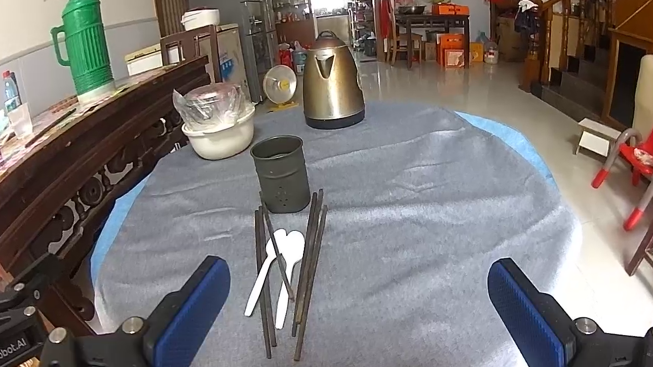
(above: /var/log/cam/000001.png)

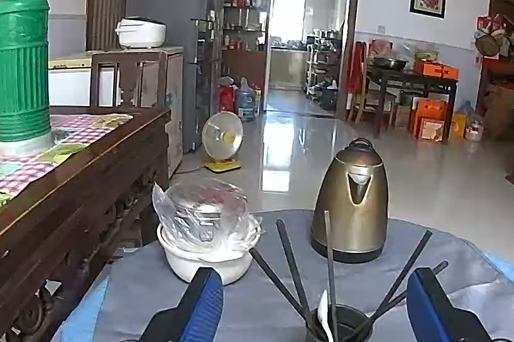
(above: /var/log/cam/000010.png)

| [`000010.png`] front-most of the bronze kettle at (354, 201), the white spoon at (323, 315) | The white spoon |
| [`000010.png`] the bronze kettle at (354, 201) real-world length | 24 centimeters |
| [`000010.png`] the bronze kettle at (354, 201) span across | 14 centimeters |
